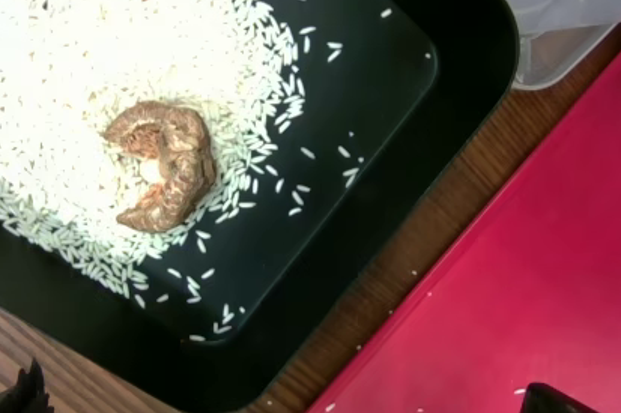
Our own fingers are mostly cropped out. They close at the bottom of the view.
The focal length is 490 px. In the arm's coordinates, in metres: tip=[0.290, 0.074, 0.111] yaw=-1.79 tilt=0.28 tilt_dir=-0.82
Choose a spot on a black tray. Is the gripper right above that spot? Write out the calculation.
Black tray: at (414, 101)
Spot straight below the gripper: (238, 253)
Offset right in the picture: about 0.075 m
Offset up in the picture: about 0.065 m
Picture right, in the arm's axes = (cos(yaw), sin(yaw)) = (cos(-1.79), sin(-1.79)) = (-0.217, -0.976)
Picture up, in the arm's axes = (-sin(yaw), cos(yaw)) = (0.976, -0.217)
Move = offset right * picture right + offset up * picture up = 0.075 * (-0.217, -0.976) + 0.065 * (0.976, -0.217) = (0.047, -0.087) m
Target = tip + move = (0.290, 0.074) + (0.047, -0.087) = (0.337, -0.013) m
Distance to move = sqrt(0.047^2 + (-0.087)^2) = 0.099 m
Lined up (within 0.02 m)? 0.099 >= 0.02, so no
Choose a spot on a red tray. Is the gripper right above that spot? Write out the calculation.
Red tray: at (591, 295)
Spot straight below the gripper: (238, 253)
Offset right in the picture: about 0.181 m
Offset up in the picture: about -0.028 m
Picture right, in the arm's axes = (cos(yaw), sin(yaw)) = (cos(-1.79), sin(-1.79)) = (-0.217, -0.976)
Picture up, in the arm's axes = (-sin(yaw), cos(yaw)) = (0.976, -0.217)
Move = offset right * picture right + offset up * picture up = 0.181 * (-0.217, -0.976) + (-0.028) * (0.976, -0.217) = (-0.067, -0.171) m
Target = tip + move = (0.290, 0.074) + (-0.067, -0.171) = (0.223, -0.097) m
Distance to move = sqrt((-0.067)^2 + (-0.171)^2) = 0.184 m
Lined up (within 0.02 m)? 0.184 >= 0.02, so no
